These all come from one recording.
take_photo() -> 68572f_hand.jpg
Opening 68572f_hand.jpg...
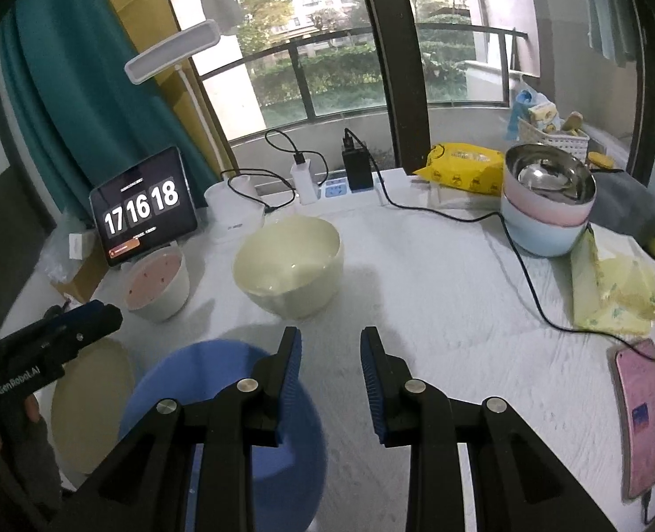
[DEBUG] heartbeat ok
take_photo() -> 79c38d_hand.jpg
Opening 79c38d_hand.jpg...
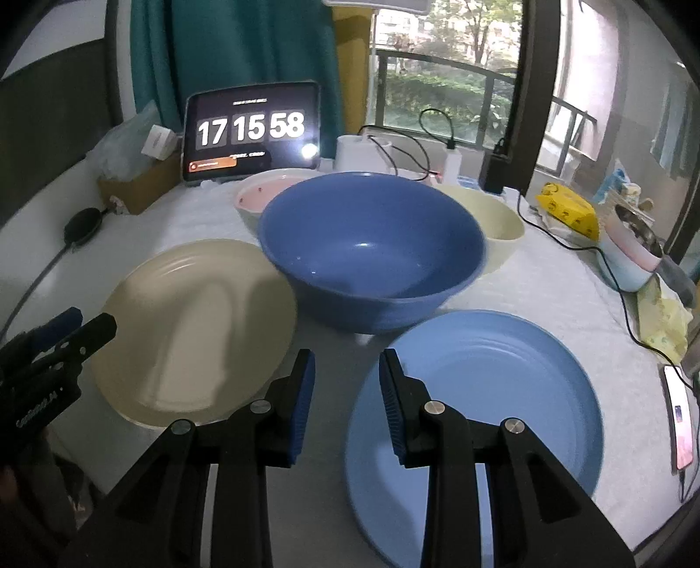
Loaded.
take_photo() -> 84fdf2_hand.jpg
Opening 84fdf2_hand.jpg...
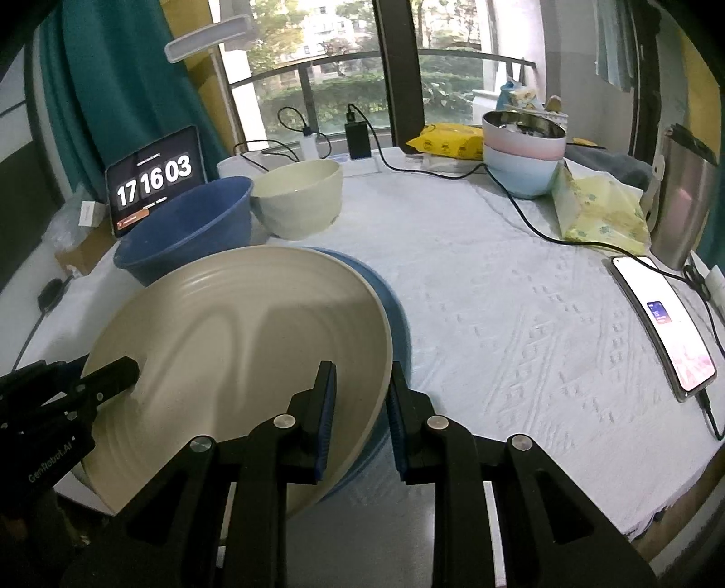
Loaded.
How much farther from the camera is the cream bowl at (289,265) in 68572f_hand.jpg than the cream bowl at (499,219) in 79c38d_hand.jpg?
73 mm

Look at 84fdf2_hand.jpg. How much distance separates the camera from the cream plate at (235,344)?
165 mm

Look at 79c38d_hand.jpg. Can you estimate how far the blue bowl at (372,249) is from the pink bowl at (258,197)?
162 mm

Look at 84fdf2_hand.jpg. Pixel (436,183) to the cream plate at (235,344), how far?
347 mm

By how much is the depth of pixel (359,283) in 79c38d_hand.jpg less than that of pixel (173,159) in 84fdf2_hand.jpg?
184 mm

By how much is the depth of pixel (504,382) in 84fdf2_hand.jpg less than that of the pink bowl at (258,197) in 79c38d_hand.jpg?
163 mm

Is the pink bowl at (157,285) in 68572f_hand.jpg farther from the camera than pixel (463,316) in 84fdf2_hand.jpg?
yes

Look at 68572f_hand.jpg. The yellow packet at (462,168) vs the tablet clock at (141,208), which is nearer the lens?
the yellow packet

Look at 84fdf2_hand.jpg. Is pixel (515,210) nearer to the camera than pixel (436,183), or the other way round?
pixel (515,210)

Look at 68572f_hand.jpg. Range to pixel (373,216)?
392 mm

